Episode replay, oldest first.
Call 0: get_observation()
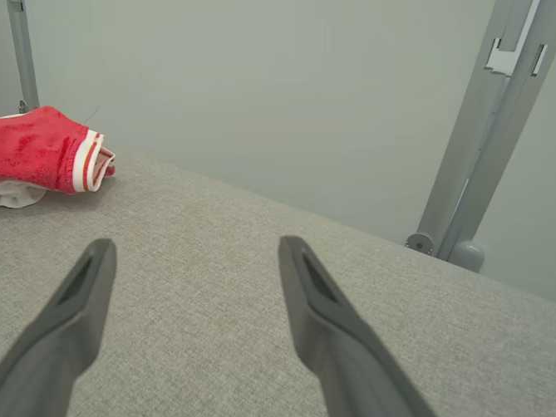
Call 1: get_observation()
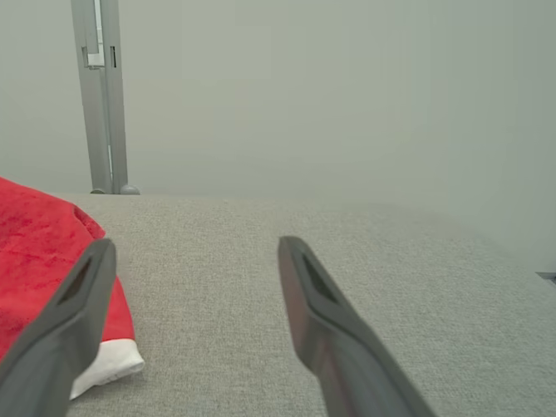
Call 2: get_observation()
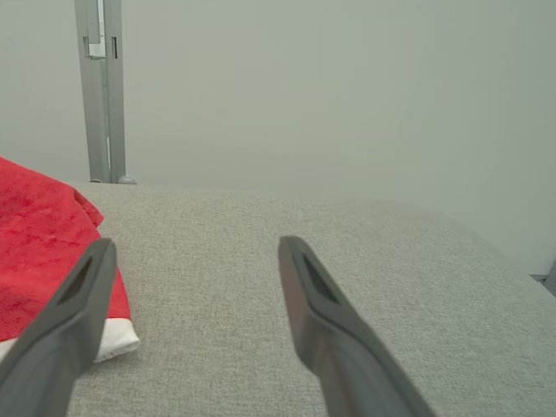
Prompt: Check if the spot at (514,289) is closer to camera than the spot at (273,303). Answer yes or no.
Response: No

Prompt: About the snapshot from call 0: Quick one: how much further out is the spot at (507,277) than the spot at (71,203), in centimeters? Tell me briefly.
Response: Approximately 30.0 cm.

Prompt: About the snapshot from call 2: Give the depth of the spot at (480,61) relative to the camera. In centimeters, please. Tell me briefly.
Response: Estimated at 77.9 cm.

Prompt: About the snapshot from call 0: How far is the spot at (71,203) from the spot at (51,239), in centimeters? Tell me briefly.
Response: approx 5.5 cm

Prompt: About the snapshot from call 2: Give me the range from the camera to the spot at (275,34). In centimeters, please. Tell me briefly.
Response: The camera is 68.3 cm from the spot at (275,34).

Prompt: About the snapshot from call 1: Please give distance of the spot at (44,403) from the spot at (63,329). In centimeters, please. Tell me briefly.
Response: It comes to 1.5 cm.

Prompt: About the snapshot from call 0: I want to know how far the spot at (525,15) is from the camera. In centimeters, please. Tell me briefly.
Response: The spot at (525,15) sits about 49.0 cm away.

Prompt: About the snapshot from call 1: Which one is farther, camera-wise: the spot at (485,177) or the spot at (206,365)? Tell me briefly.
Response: Looks like the spot at (485,177).

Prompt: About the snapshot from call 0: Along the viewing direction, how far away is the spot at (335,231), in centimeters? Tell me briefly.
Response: That's 34.6 cm.

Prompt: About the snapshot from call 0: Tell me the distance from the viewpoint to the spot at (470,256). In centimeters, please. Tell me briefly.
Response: Somewhere near 61.7 cm.

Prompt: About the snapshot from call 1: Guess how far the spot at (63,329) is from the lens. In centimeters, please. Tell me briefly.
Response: It's roughly 7.3 cm from the lens.

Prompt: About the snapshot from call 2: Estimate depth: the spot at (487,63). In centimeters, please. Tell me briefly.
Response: 78.3 cm.

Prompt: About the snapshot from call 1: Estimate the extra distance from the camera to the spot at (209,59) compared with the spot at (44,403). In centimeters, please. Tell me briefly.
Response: 60.9 cm.

